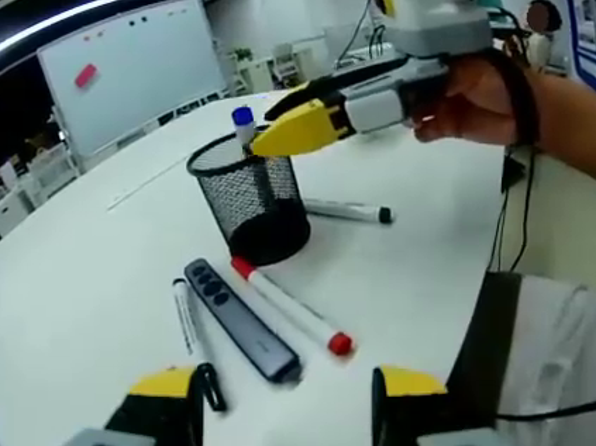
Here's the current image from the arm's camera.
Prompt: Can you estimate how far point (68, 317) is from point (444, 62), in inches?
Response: Around 16.8 inches

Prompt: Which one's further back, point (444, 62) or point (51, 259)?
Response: Point (51, 259)

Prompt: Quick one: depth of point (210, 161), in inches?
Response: Around 10.0 inches

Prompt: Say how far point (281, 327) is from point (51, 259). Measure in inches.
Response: Around 18.5 inches

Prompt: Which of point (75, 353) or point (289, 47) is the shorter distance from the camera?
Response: Point (75, 353)

